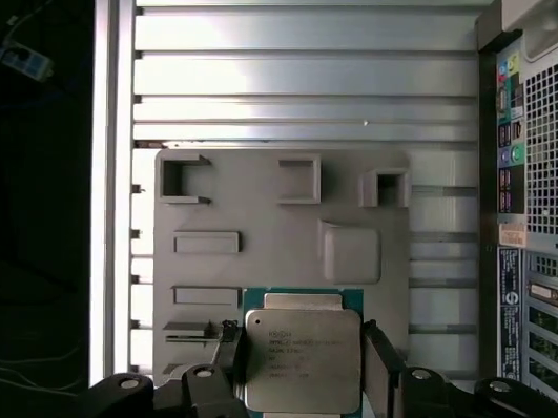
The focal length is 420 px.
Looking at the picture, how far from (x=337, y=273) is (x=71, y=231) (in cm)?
117.1

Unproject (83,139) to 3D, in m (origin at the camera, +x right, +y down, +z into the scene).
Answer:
(-0.568, -0.203, 1.198)

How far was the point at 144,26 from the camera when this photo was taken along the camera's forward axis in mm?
365

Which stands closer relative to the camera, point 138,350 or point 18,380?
point 138,350

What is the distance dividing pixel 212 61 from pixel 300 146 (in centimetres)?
10.8

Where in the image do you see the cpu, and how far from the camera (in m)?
[303, 367], 0.151 m

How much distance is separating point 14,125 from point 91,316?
1.09 metres

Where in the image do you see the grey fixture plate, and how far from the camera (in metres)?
(260, 218), 0.356 metres

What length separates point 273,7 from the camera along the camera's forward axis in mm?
362

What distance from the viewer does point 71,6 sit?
1198mm

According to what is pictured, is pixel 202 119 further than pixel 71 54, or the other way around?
pixel 71 54

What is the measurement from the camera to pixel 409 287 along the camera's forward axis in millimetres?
359

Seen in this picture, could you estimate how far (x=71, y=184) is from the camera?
1.20m

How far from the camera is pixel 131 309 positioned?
367mm

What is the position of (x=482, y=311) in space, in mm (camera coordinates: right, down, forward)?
(167, 84, 342)

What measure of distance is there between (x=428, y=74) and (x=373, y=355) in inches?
11.60

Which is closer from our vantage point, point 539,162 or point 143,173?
point 539,162

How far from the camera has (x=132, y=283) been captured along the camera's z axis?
36.8 centimetres

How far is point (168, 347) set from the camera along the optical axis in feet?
1.18
